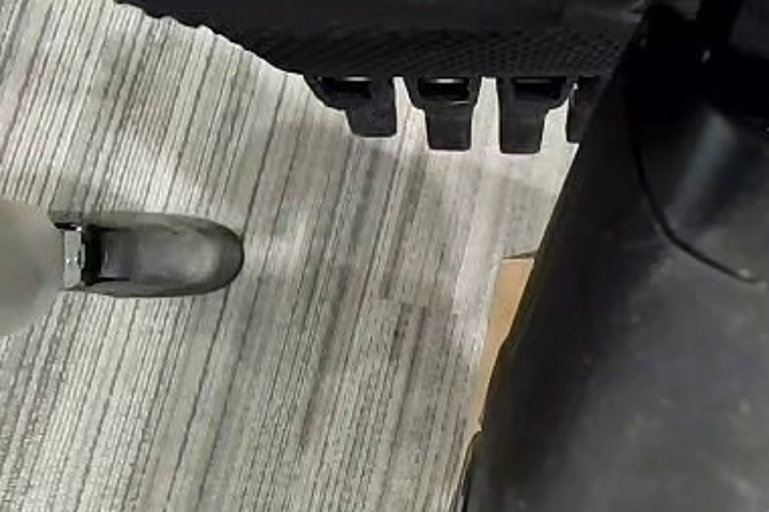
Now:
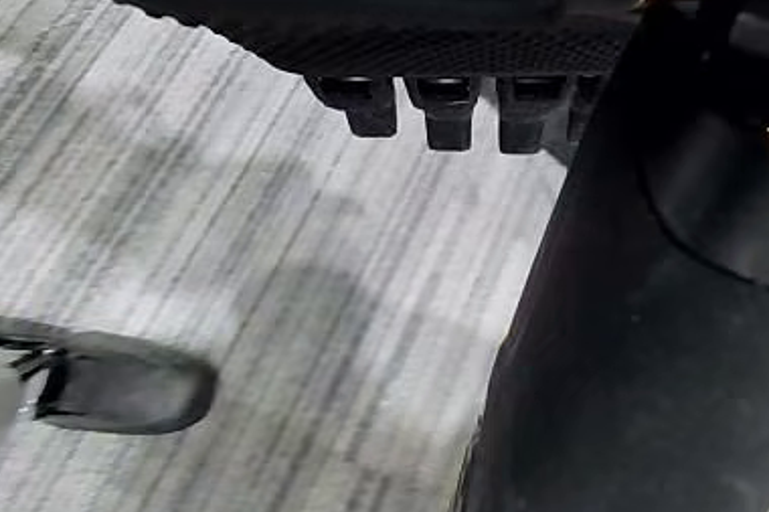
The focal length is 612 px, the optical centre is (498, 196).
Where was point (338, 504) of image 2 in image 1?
[384, 336]
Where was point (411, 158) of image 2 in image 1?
hidden
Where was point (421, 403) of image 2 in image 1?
[446, 238]
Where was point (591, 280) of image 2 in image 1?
on the gripper
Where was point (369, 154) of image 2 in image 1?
hidden
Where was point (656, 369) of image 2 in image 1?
on the gripper
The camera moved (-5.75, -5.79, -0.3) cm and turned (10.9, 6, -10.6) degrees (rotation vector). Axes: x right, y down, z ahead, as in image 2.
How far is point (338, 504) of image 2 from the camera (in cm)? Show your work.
Match in image 1: (384, 336)
Lens distortion: small
Without the rotation = (384, 336) rotated by (-10.9, -6, 10.6) degrees = (269, 439)
Shift in x = 269 − 338 = -69 px
Pixels from centre = 269 − 498 = -229 px
Depth = (focal length × move right − pixels from centre × move ahead) / shift = (612 × (-5.75) − (-229) × (-0.3)) / (-69) = (-3519 − 68.7) / (-69) = -3587.7 / (-69) = 52.0 cm
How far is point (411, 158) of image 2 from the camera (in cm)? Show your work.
Match in image 1: hidden, so can't triangulate
Estimated depth ≈ 60.0 cm
